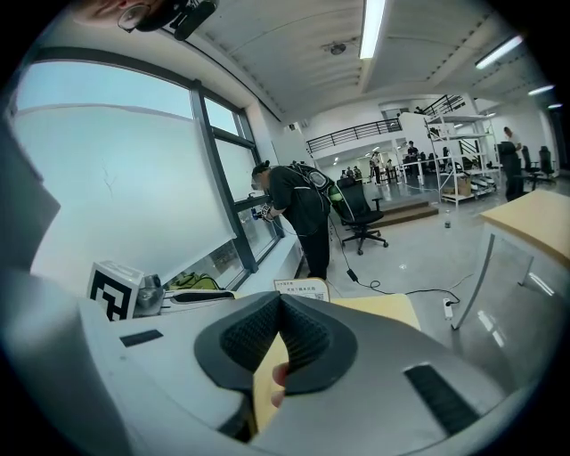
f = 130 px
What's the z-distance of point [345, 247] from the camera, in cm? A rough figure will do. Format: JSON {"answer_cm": 187}
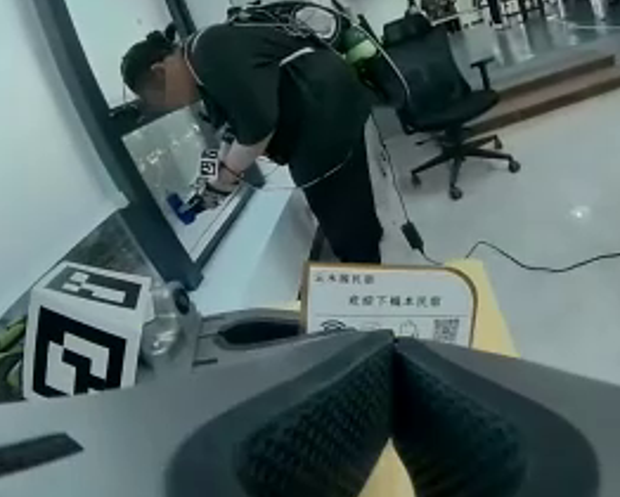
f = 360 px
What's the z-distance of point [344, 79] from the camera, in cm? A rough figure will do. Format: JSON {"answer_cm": 109}
